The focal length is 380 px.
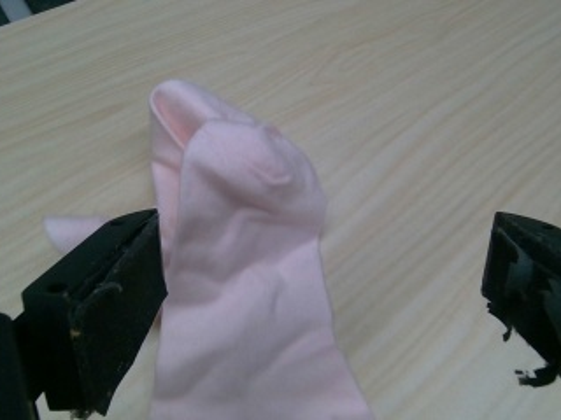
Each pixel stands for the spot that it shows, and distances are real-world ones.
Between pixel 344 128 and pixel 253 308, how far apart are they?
130 millimetres

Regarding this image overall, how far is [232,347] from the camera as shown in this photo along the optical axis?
0.17 metres

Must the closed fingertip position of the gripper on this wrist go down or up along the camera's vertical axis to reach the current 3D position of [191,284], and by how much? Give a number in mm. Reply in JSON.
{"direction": "down", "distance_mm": 28}

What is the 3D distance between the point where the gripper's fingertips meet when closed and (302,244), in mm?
87

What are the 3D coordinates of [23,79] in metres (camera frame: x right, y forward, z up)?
(-0.166, 0.246, 0.084)

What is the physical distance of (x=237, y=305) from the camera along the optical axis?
17.8 cm

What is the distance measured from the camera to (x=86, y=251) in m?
0.07

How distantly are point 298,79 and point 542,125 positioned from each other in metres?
0.17

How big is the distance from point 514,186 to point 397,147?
7.5 centimetres

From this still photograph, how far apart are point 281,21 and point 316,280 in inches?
8.18

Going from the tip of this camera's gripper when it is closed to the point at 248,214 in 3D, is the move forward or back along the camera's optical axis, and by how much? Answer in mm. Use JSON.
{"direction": "forward", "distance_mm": 75}

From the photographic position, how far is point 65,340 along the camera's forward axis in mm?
62

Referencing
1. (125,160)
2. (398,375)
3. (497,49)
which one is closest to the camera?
(398,375)

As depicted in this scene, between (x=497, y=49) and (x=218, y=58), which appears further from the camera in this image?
(x=497, y=49)

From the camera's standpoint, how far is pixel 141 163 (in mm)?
220

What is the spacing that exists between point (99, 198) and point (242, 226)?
0.08 metres

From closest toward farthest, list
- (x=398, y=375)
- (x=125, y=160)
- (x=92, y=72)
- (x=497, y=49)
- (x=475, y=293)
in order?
(x=398, y=375), (x=475, y=293), (x=125, y=160), (x=92, y=72), (x=497, y=49)

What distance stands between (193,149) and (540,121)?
0.24m

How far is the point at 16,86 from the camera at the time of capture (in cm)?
24.3

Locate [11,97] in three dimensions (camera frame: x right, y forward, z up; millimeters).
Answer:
(-168, 238, 71)

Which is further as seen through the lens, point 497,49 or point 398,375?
point 497,49

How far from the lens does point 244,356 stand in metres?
0.17

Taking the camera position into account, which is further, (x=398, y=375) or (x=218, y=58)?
(x=218, y=58)

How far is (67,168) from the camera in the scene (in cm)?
21.6

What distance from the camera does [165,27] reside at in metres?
0.28

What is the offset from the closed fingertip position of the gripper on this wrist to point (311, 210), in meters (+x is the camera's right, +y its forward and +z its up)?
(0.003, 0.087, 0.006)

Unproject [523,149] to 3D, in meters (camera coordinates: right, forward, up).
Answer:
(0.159, 0.244, 0.040)
